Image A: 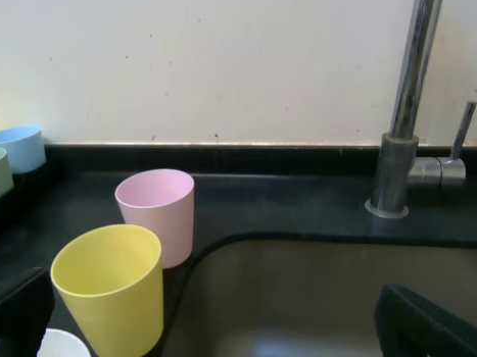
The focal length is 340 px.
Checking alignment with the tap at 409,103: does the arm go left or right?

Right.

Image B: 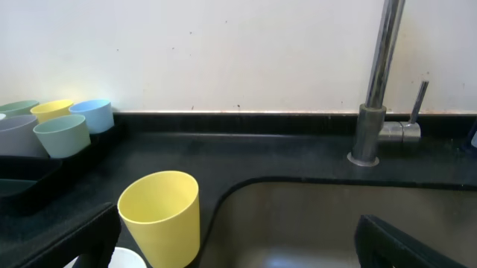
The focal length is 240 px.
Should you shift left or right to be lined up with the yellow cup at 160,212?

Left.

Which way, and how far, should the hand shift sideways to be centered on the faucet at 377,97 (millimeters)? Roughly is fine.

198 millimeters to the right.

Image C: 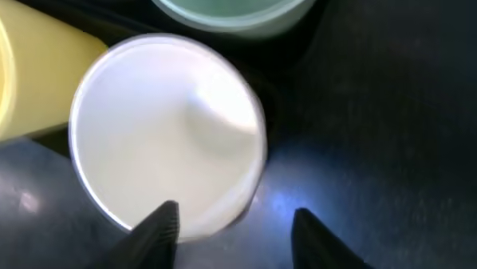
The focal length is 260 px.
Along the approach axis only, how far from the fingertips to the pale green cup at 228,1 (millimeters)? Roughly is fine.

Approx. 108 millimeters.

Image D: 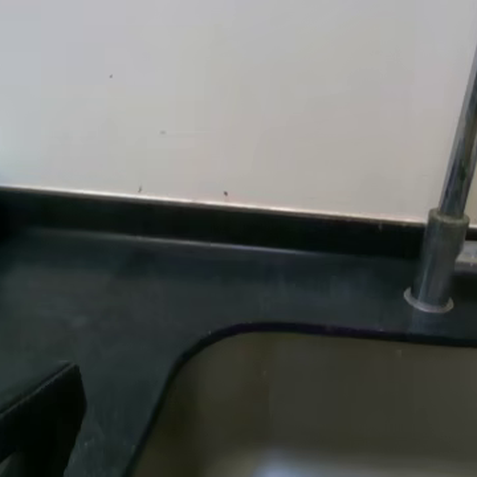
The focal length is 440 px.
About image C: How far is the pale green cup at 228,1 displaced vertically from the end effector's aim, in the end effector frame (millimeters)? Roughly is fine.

69 millimeters up.

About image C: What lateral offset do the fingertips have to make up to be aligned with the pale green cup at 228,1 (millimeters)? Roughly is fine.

6 millimeters to the left.

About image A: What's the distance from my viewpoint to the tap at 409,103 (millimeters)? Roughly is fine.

Approx. 345 millimeters.

